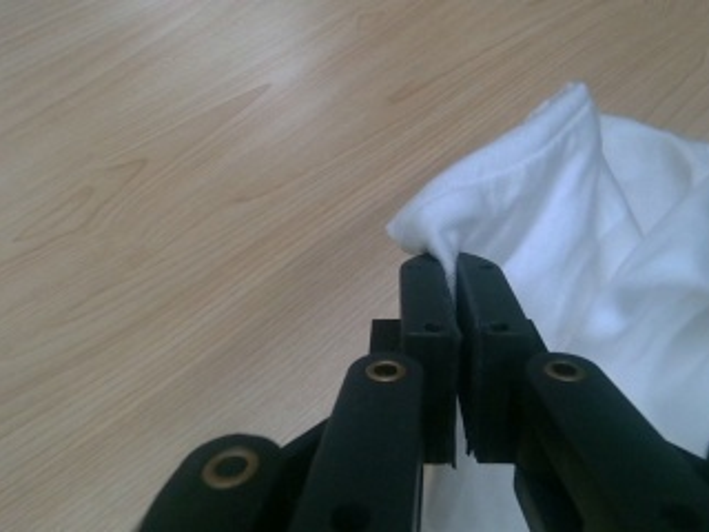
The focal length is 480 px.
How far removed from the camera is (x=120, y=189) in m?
0.222

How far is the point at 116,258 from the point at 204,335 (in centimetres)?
5.4

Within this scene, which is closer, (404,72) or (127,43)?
(404,72)

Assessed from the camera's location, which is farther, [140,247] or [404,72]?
[404,72]

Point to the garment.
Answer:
[546, 189]

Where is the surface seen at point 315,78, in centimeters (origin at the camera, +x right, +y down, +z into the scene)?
(-2.0, -9.7, 25.2)

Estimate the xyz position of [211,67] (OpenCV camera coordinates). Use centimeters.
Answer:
(-7.5, -10.5, 26.1)

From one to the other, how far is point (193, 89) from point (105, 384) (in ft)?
0.499

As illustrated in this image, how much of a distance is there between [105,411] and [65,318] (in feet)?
0.142

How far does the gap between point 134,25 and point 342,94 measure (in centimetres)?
13.4

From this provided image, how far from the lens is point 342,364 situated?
174mm

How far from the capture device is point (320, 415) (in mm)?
165

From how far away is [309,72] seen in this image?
255mm

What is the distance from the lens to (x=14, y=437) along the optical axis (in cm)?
17.0

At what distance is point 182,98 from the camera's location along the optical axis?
0.819ft

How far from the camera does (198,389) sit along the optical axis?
0.173 metres

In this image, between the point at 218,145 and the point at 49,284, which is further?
the point at 218,145

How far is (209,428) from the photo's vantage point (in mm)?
166
